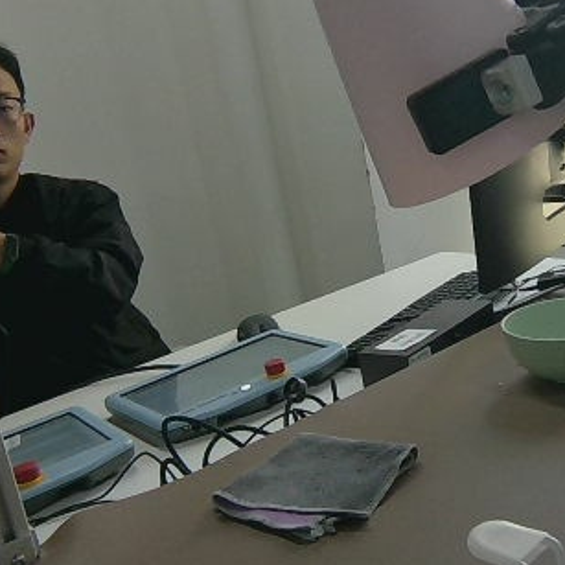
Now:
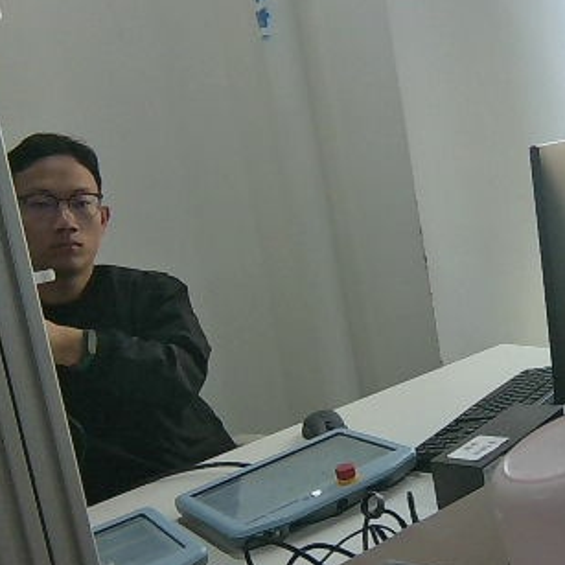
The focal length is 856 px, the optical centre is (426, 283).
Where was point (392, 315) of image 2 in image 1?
[335, 229]
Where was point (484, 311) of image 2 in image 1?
[428, 225]
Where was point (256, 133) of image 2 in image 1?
[192, 43]
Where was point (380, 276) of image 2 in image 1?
[322, 190]
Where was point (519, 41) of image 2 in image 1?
out of view
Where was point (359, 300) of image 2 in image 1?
[302, 215]
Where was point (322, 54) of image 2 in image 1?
out of view
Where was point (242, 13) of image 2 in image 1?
out of view
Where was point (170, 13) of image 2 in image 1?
out of view
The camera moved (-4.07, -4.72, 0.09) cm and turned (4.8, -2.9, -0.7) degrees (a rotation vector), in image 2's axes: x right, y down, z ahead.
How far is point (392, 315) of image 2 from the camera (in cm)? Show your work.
In image 1: (335, 229)
Lens distortion: small
With the camera's turn undone = (335, 229) rotated by (-4.8, 2.9, 0.7) degrees = (379, 300)
Disparity in y = 300 − 315 = -15 px
Pixels from centre = 300 − 283 = 17 px
Depth = (focal length × move down − pixels from centre × move ahead) / disparity = (856 × (-4.72) − 17 × 0.09) / (-15) = (-4040.32 − 1.53) / (-15) = -4041.85 / (-15) = 269.5 cm
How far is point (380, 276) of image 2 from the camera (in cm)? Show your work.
In image 1: (322, 190)
Lens distortion: small
With the camera's turn undone = (322, 190) rotated by (-4.8, 2.9, 0.7) degrees = (367, 261)
Disparity in y = 261 − 276 = -15 px
Pixels from centre = 261 − 283 = -22 px
Depth = (focal length × move down − pixels from centre × move ahead) / disparity = (856 × (-4.72) − (-22) × 0.09) / (-15) = (-4040.32 − (-1.98)) / (-15) = -4038.34 / (-15) = 269.2 cm
